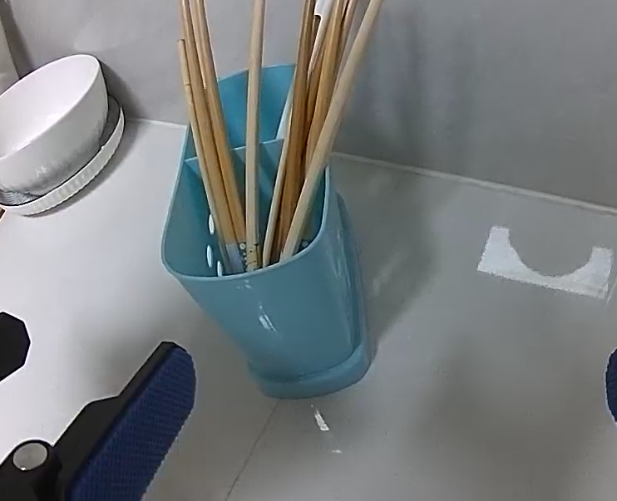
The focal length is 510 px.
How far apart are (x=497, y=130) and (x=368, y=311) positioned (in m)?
0.15

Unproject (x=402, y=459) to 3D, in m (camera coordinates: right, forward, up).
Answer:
(0.049, 0.271, -0.120)

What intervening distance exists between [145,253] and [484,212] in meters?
0.28

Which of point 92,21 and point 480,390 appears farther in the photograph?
point 92,21

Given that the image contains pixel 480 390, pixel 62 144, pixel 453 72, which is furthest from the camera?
pixel 62 144

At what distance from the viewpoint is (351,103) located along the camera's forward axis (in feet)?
1.25

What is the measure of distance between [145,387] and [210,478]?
8.98 inches

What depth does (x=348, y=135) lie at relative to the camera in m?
0.41

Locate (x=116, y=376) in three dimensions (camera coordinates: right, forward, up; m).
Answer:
(-0.143, 0.351, -0.093)

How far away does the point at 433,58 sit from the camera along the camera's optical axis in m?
0.31

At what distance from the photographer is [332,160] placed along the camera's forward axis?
0.44 meters

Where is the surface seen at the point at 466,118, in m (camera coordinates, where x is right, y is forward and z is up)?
(0.109, 0.338, 0.093)

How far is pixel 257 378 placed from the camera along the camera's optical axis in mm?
310

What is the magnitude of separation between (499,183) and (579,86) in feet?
0.37

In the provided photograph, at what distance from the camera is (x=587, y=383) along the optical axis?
0.872 feet

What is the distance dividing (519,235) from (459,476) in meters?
0.18

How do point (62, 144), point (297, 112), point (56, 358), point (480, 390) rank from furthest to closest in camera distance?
point (62, 144), point (56, 358), point (480, 390), point (297, 112)

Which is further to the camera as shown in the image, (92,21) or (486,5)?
(92,21)

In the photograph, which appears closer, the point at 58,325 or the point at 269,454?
the point at 269,454

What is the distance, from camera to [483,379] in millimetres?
287

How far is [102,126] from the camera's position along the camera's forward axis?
0.49 meters

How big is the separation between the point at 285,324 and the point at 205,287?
0.05 m

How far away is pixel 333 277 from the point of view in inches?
9.56
